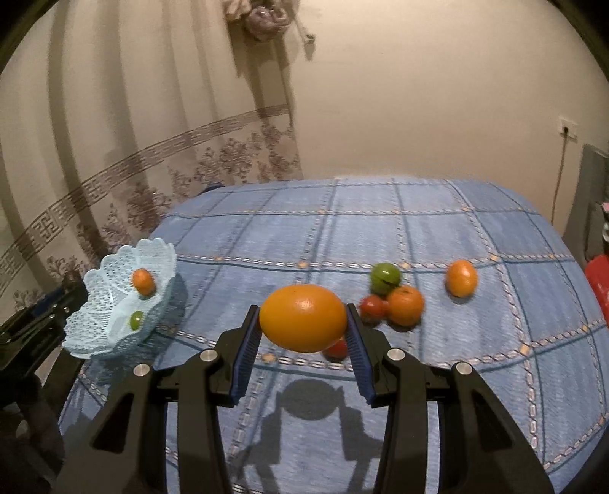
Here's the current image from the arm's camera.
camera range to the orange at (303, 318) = 3.9 inches.
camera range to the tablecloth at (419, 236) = 11.6 inches.
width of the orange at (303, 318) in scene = 1.6 inches.
